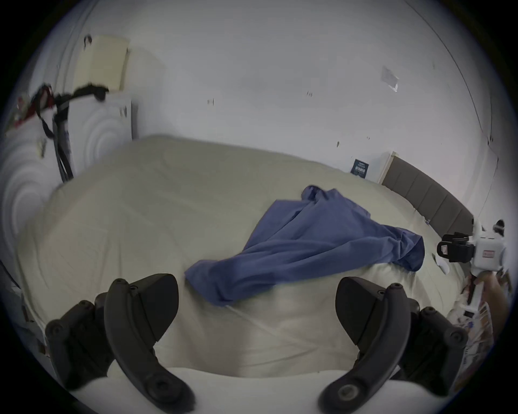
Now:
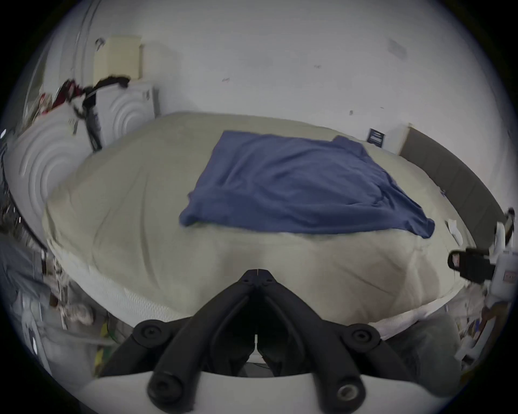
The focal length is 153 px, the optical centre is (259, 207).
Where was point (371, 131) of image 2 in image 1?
[356, 162]
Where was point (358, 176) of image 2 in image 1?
[358, 236]
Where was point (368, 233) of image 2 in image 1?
hidden
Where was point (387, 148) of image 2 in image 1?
[370, 177]
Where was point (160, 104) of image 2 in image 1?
[138, 122]
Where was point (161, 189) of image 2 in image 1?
hidden
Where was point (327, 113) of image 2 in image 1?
[313, 144]
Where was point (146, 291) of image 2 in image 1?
out of view
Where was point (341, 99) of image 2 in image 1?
[329, 129]
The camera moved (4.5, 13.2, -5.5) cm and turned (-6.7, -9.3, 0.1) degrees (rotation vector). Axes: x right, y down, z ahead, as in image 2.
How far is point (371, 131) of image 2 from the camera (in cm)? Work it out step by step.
Same point in image 1: (356, 162)
Lens distortion: too large to triangulate
Estimated depth ≈ 96.1 cm
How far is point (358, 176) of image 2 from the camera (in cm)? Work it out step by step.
Same point in image 1: (358, 236)
Lens distortion: too large to triangulate
Estimated depth ≈ 37.8 cm
